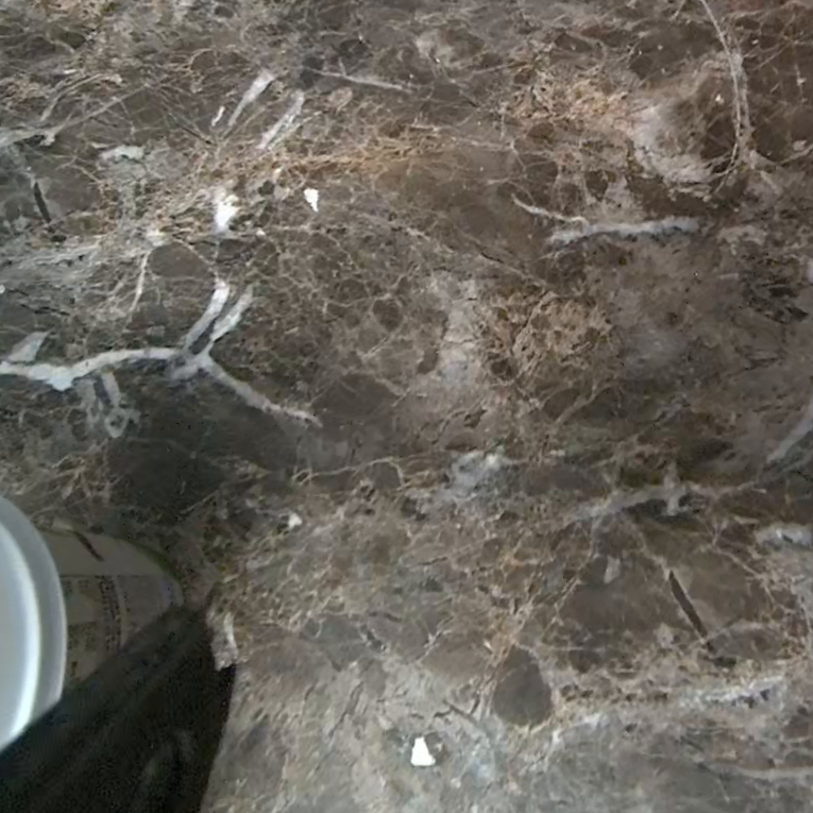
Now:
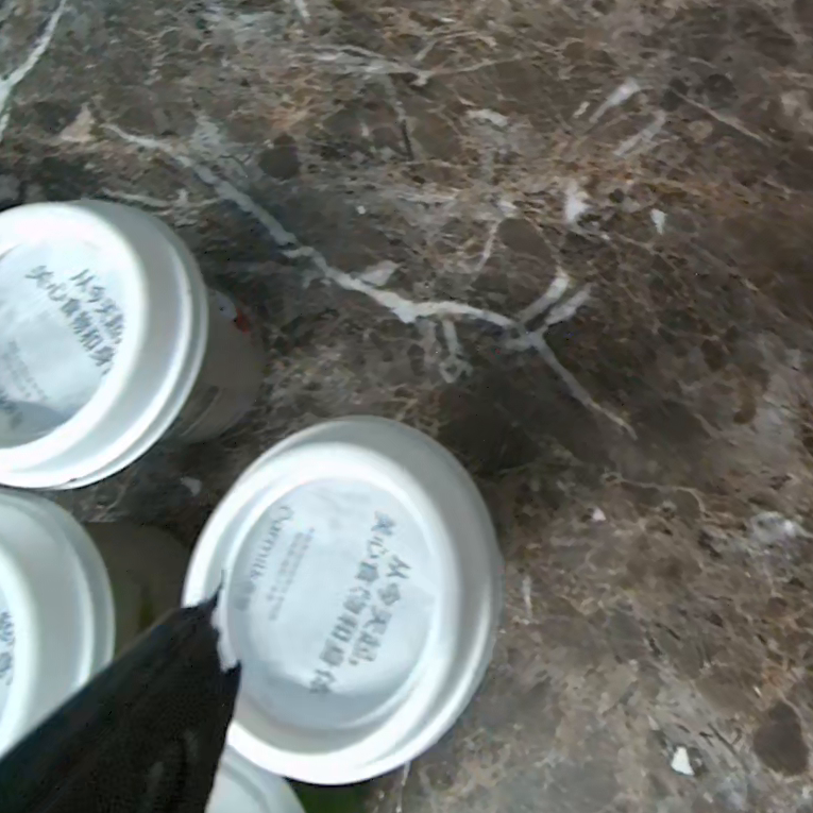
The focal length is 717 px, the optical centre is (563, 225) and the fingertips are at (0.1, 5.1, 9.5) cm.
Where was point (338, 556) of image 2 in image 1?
out of view
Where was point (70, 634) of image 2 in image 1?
out of view
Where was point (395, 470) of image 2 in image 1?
out of view
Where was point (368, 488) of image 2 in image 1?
out of view
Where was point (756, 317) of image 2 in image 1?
[424, 261]
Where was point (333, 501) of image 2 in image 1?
out of view
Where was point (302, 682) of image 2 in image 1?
out of view
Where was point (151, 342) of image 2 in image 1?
out of view
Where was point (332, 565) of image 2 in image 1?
out of view
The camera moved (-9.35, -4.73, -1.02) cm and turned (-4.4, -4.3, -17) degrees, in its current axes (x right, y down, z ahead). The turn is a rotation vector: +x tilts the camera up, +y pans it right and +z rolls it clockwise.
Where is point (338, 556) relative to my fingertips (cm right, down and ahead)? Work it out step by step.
Same point in image 1: out of view, so can't triangulate
Depth ≈ 17.3 cm
Right of the camera ≈ -5.4 cm
Down from the camera ≈ 7.5 cm
Offset = (right, down, depth) − fingertips = (-5.4, 7.5, 17.3) − (0.1, 5.1, 9.5) = (-5.5, 2.4, 7.8) cm
Would the fingertips close on that exact spot? no
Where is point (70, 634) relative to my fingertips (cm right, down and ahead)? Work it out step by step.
Same point in image 1: out of view, so can't triangulate
Depth ≈ 16.7 cm
Right of the camera ≈ -11.5 cm
Down from the camera ≈ 8.9 cm
Offset = (right, down, depth) − fingertips = (-11.5, 8.9, 16.7) − (0.1, 5.1, 9.5) = (-11.6, 3.8, 7.2) cm
Would the fingertips close on that exact spot? no
